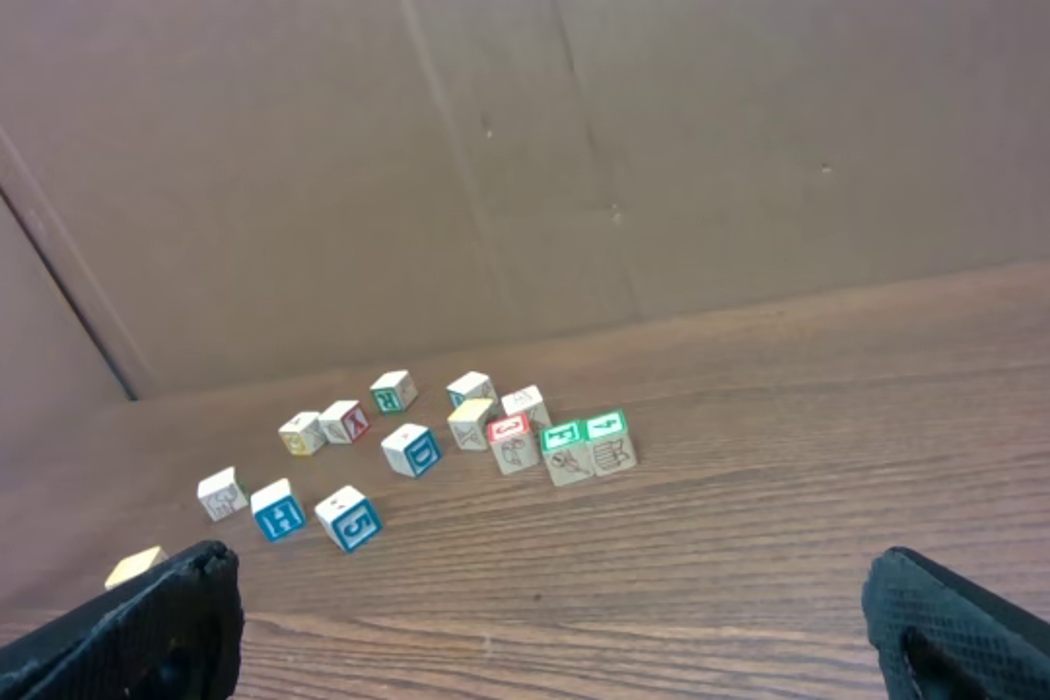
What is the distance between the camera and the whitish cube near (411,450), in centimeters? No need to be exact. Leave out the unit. 50
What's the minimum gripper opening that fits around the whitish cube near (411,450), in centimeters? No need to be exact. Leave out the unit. 4
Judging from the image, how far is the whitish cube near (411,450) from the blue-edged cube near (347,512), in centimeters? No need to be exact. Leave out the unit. 8
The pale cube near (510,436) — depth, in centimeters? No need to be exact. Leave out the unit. 46
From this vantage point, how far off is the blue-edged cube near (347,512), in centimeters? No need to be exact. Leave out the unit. 44
